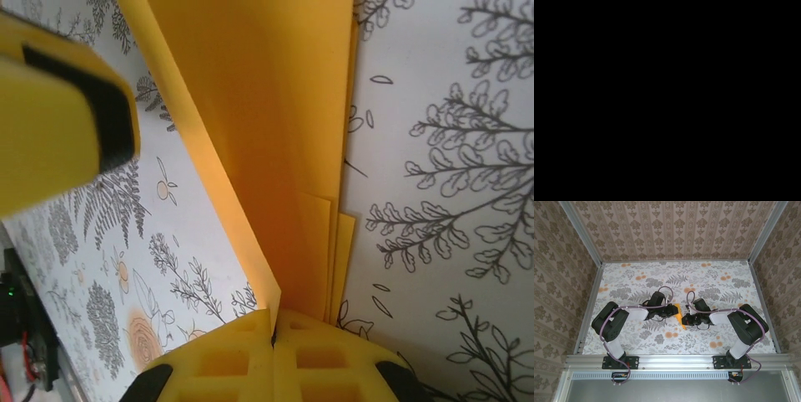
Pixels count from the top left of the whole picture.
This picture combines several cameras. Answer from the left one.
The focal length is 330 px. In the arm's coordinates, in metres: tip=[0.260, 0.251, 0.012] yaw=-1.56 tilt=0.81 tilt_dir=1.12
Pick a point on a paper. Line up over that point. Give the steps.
Paper: at (267, 110)
Going straight down, the gripper lands at: (281, 321)
Offset right in the picture: about 0.001 m
Offset up in the picture: about 0.060 m
Picture right, in the arm's axes = (cos(yaw), sin(yaw)) = (cos(-1.56), sin(-1.56)) = (0.011, -1.000)
Picture up, in the arm's axes = (-sin(yaw), cos(yaw)) = (1.000, 0.011)
Move = offset right * picture right + offset up * picture up = 0.001 * (0.011, -1.000) + 0.060 * (1.000, 0.011) = (0.060, 0.000) m
Goal = tip + move = (0.260, 0.251) + (0.060, 0.000) = (0.320, 0.251) m
Length of the move = sqrt(0.060^2 + 0.000^2) = 0.060 m
Lined up to begin with (within 0.02 m)? 0.060 >= 0.02, so no
